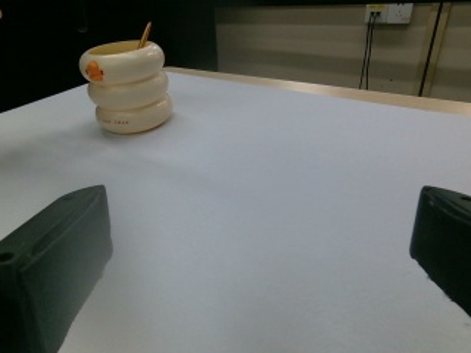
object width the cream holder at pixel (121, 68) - 9.6 centimetres
